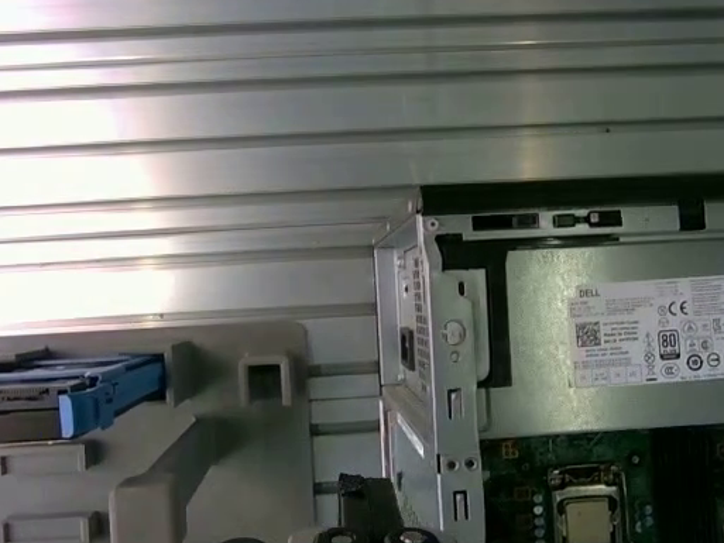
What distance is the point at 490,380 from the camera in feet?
0.70

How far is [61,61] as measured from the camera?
1.223 feet

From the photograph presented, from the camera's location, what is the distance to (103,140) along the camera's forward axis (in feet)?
1.22

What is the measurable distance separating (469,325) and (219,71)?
0.887ft

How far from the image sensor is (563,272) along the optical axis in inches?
9.07

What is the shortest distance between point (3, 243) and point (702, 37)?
513 millimetres

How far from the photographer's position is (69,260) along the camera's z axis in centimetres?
36.7

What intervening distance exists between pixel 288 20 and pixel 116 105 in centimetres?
13.3

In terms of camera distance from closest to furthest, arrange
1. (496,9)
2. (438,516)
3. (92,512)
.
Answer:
(438,516)
(92,512)
(496,9)

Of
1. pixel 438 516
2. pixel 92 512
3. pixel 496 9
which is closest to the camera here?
pixel 438 516

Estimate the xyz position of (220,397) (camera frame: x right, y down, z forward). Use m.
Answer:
(-0.094, 0.083, 0.365)

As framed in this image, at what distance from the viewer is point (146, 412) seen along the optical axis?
35.8 cm

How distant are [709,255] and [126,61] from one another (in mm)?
364

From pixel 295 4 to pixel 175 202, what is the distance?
0.529 ft

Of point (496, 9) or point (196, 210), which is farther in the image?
point (496, 9)

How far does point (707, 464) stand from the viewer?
14.66 inches

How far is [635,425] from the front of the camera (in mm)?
231

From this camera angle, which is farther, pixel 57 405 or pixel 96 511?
pixel 96 511

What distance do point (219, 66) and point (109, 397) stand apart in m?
0.24

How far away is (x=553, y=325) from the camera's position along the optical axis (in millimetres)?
229

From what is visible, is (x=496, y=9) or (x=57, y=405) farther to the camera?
(x=496, y=9)

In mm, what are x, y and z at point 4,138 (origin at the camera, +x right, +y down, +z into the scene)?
(-244, -91, 367)

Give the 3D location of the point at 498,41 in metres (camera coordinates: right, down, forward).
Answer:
(0.096, -0.162, 0.400)
